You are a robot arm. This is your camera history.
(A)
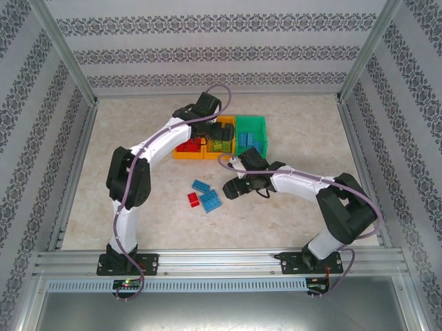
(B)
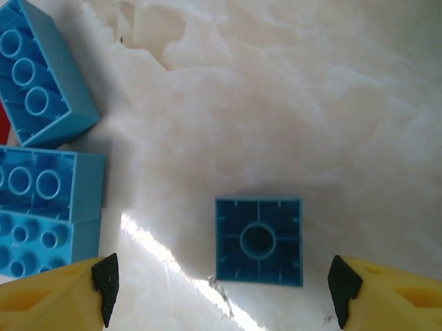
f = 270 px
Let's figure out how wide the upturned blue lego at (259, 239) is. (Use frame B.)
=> Around 3.2 centimetres
